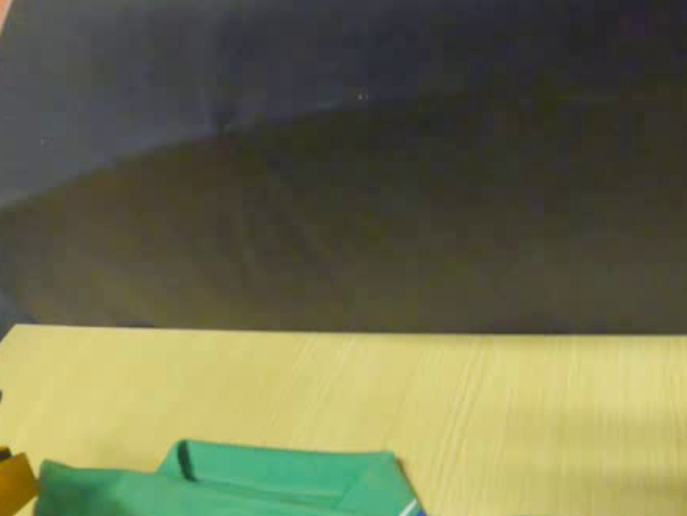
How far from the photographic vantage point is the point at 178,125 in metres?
0.256

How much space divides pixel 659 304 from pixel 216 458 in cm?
27.8

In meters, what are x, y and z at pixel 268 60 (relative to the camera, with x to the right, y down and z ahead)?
(-0.043, -0.099, 0.212)

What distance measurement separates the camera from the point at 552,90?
17.4 cm

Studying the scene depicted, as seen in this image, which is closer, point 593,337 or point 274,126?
point 274,126

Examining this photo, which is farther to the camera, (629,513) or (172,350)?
(172,350)

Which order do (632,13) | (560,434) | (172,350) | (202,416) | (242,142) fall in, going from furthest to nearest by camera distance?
(172,350) > (202,416) > (242,142) > (560,434) > (632,13)

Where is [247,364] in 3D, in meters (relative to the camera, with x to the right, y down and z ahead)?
(-0.073, 0.080, 0.355)

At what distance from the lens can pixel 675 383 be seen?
0.217 meters

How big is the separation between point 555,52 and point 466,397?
0.667ft

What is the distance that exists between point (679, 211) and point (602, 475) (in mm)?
147

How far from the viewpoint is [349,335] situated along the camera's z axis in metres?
0.345

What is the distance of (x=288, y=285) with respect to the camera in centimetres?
32.4

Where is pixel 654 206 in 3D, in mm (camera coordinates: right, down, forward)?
(134, -30, 191)

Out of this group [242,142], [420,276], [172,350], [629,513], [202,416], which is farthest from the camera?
[172,350]

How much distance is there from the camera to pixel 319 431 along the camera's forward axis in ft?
0.912

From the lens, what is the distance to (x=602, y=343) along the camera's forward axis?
26.2cm

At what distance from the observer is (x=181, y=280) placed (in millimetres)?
360

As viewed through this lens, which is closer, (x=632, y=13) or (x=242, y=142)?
(x=632, y=13)

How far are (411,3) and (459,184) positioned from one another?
3.79 inches

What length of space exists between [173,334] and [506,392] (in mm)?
295

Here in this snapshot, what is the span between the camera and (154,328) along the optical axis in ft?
1.430

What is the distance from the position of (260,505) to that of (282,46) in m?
0.238
